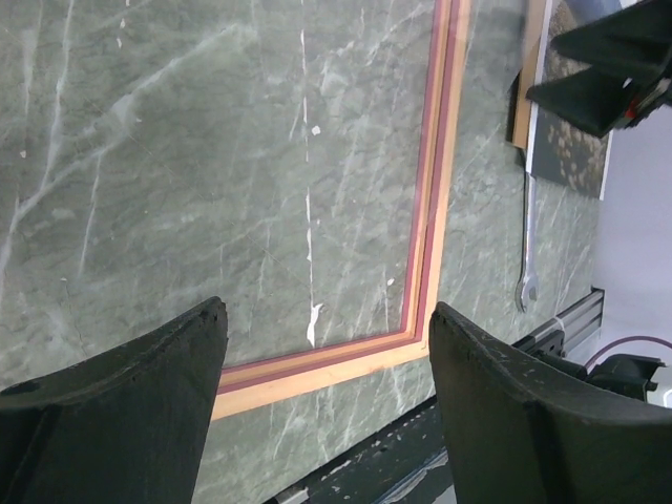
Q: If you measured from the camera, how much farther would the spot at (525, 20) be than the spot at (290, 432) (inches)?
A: 5.4
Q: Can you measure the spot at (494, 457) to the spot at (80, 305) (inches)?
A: 8.1
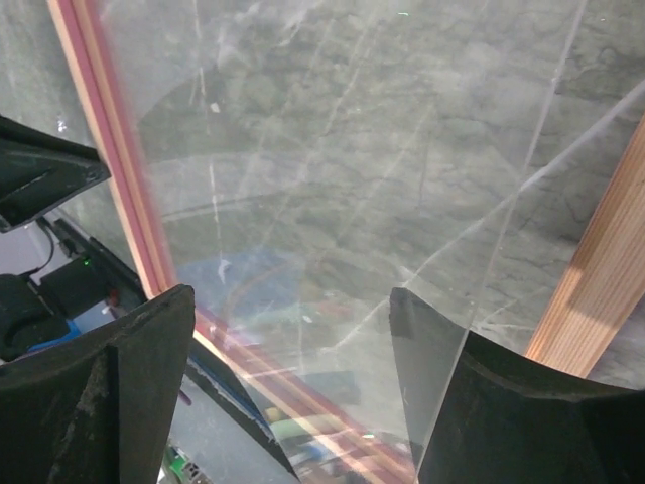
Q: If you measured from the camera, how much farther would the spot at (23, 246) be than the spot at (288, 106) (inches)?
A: 21.6
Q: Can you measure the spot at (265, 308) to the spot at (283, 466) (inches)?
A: 9.6
